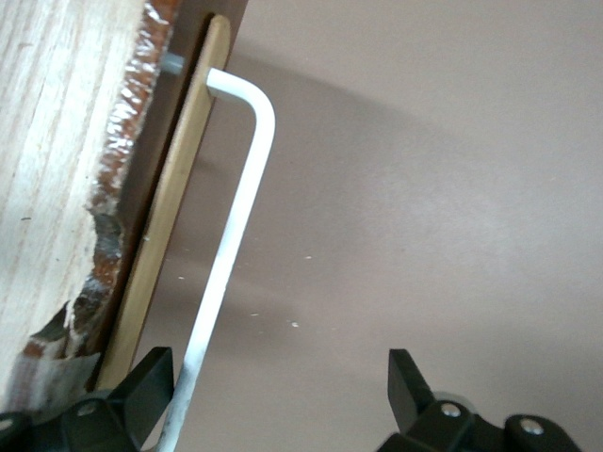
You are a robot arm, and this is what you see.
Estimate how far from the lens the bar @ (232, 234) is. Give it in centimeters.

about 13.0 centimeters

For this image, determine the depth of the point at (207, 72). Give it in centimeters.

about 12.7 centimeters

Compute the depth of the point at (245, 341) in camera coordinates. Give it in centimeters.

about 28.7 centimeters

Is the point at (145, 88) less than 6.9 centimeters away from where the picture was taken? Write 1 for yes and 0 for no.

0

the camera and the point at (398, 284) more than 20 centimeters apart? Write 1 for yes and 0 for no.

1

